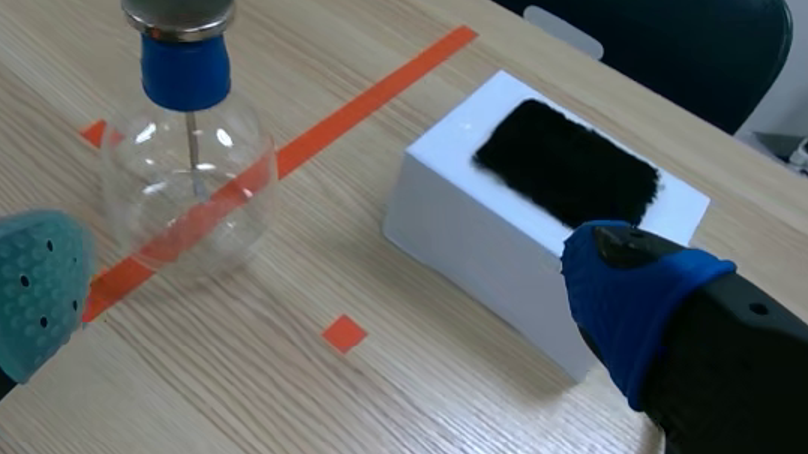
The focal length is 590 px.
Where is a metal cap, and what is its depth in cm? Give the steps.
Location: (168, 5)
Edges: (122, 5), (234, 5)
Apparent size = 234 - 122 = 112 px
True size: about 4.5 cm
Distance from the camera = focal length * true size / apparent size = 590 * 4.5 / 112 = 23.7 cm
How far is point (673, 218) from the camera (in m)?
0.332
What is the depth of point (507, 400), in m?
0.335
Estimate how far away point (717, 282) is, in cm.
8.4
